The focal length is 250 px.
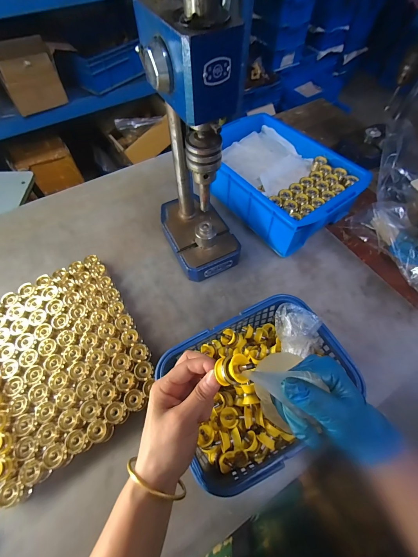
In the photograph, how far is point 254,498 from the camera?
1.212 ft

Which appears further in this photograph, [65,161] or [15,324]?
[65,161]

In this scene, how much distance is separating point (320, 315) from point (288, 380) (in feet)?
1.08

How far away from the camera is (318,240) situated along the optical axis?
0.57 metres

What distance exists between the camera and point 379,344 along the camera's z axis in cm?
46.5

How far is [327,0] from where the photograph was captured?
144.3cm

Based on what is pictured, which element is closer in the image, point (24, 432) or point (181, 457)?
point (181, 457)

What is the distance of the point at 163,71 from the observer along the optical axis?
26.2cm

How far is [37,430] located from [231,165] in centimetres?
63.2

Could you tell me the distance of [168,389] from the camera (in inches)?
9.75

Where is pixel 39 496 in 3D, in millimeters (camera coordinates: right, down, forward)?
(-239, 307, 357)

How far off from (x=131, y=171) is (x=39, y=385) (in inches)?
21.35

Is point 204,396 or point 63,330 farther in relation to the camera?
point 63,330

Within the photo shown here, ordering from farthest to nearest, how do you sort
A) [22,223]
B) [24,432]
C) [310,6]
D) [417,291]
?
[310,6] > [22,223] > [417,291] > [24,432]

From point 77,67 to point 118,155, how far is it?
48.4 cm

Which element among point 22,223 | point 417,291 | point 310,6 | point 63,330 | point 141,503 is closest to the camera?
point 141,503

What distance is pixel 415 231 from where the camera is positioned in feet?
1.69

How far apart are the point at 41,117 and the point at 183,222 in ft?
2.70

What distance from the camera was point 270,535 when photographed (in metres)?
0.32

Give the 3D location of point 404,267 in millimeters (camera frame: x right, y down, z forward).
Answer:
(396, -23, 511)

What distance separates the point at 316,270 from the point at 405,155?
381 millimetres

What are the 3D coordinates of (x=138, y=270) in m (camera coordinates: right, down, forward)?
(-0.151, -0.018, 0.545)

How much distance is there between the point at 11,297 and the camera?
1.562ft
